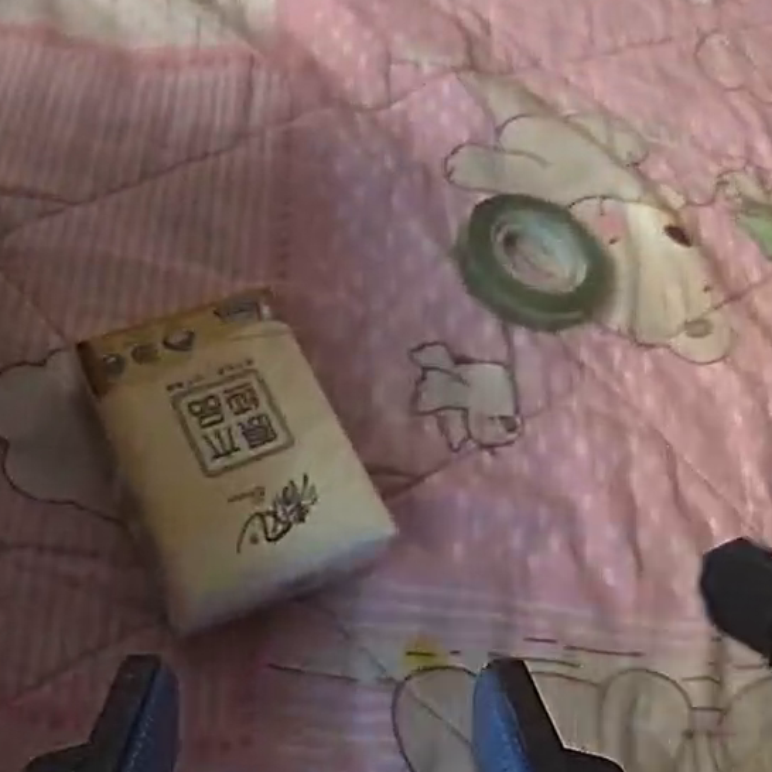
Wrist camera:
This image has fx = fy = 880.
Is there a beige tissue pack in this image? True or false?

True

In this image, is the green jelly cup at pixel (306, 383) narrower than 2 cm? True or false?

I can't see the green jelly cup here.

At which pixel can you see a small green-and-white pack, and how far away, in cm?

I don't see the small green-and-white pack anywhere in the frame.

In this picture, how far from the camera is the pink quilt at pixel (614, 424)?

About 25.4 cm

